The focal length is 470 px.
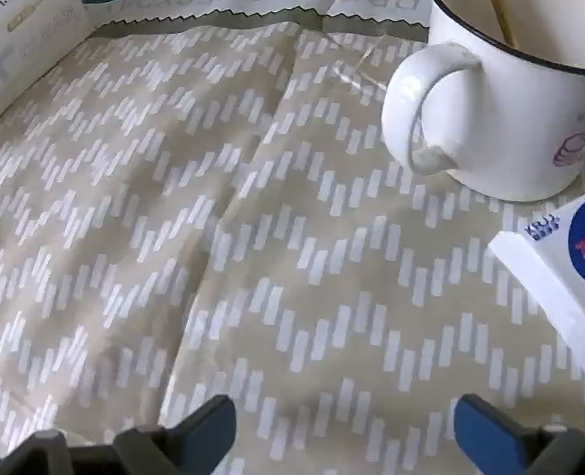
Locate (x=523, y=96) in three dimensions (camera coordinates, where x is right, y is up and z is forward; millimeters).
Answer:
(73, 48, 136)

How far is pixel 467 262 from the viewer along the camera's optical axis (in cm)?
17.9

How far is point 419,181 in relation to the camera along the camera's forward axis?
0.199 m

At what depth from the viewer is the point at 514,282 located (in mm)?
172

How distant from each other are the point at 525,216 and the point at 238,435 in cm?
14.9

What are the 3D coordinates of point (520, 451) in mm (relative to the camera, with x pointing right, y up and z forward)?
(50, -47, 88)

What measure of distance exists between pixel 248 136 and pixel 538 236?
0.455 ft

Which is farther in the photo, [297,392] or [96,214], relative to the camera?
[96,214]

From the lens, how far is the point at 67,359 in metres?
0.179

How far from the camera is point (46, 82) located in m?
0.281

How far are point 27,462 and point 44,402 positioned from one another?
4.36 inches

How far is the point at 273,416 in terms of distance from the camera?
0.524 ft

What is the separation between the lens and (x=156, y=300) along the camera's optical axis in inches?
7.35

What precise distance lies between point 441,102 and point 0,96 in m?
0.276

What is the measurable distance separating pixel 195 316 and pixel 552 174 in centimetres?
15.4

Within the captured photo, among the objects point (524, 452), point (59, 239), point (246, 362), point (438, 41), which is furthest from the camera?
point (59, 239)

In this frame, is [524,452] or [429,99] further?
[429,99]

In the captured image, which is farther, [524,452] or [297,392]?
[297,392]

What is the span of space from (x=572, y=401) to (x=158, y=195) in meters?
0.198

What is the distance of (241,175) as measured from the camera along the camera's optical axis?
8.33 inches

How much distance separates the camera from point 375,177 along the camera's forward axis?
0.667ft

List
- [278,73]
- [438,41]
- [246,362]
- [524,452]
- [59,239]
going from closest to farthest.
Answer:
[524,452]
[438,41]
[246,362]
[59,239]
[278,73]

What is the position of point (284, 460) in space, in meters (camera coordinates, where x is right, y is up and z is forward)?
(-0.004, -0.078, 0.152)
